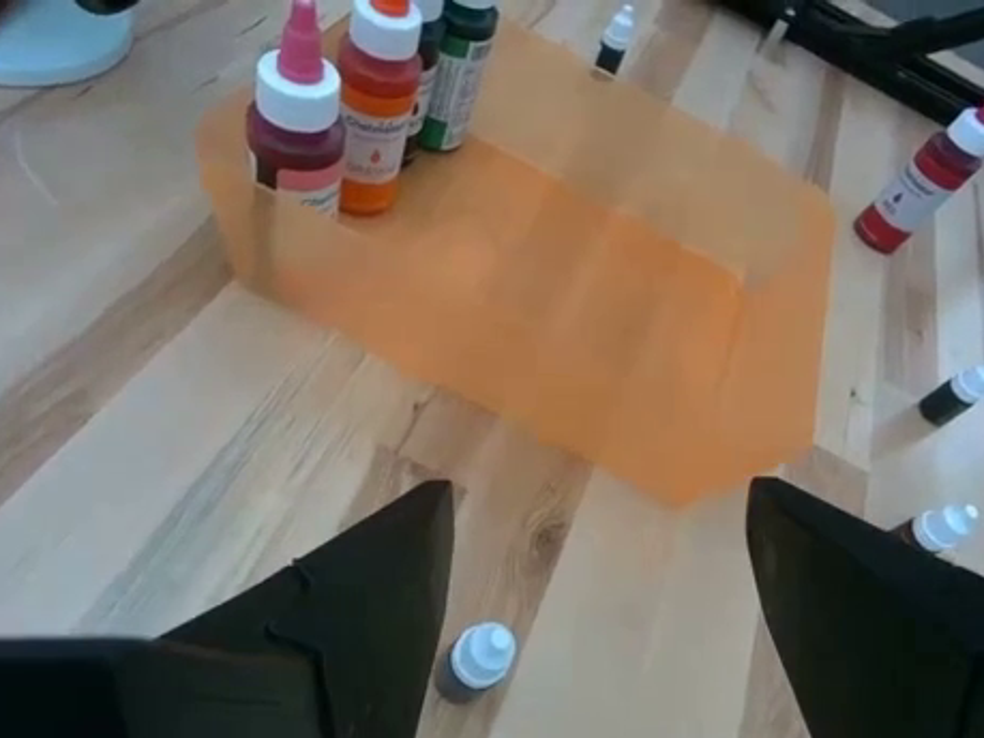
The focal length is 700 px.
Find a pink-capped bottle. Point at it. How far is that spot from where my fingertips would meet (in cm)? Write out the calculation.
Where the fingertips would meet: pixel (607, 515), depth ≈ 11.0 cm
Pink-capped bottle: pixel (296, 131), depth ≈ 23.8 cm
Ahead = object depth - fingertip depth = 23.8 - 11.0 = 12.8 cm
Right of the fingertips ≈ -9.5 cm
Down from the fingertips ≈ -10.9 cm
Straight-line distance = sqrt(ahead^2 + right^2 + down^2) = sqrt(12.8^2 + (-9.5)^2 + (-10.9)^2) = 19.3 cm
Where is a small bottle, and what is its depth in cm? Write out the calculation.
Location: (946, 161)
Edges: (923, 146), (961, 184)
Size in pixels = sqrt((961 - 923)^2 + (184 - 146)^2) = 54 px
Physical size ≈ 3.3 cm
Depth = focal length * physical size / size in pixels = 700 * 3.3 / 54 = 42.8 cm
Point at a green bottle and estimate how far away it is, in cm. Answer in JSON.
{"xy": [436, 138], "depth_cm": 37.5}
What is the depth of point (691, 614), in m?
0.280
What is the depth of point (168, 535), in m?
0.233
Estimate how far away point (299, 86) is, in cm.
23.1
